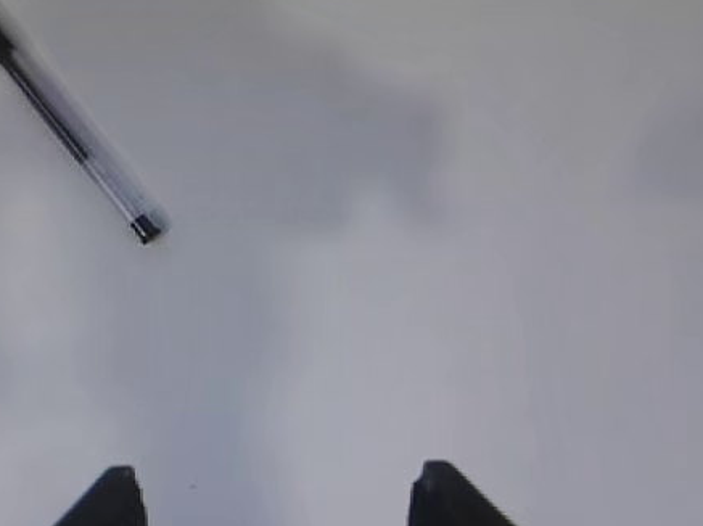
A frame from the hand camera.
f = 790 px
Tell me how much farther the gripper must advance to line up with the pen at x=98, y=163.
7.4 inches more.
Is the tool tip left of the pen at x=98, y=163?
Nope
